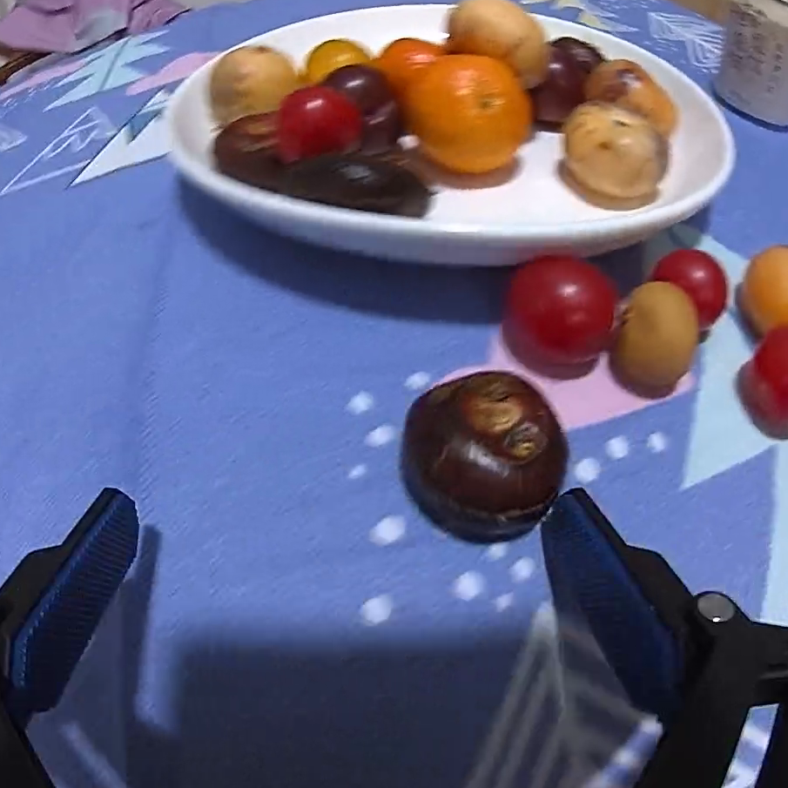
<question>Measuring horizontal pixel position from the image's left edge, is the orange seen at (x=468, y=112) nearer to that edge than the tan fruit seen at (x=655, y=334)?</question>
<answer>yes</answer>
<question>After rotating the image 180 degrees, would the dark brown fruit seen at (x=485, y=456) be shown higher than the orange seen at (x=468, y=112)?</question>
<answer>yes</answer>
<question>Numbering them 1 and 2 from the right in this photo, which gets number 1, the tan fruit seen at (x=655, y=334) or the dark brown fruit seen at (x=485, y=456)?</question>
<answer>the tan fruit</answer>
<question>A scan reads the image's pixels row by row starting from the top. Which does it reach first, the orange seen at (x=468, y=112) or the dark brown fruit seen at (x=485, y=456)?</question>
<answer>the orange</answer>
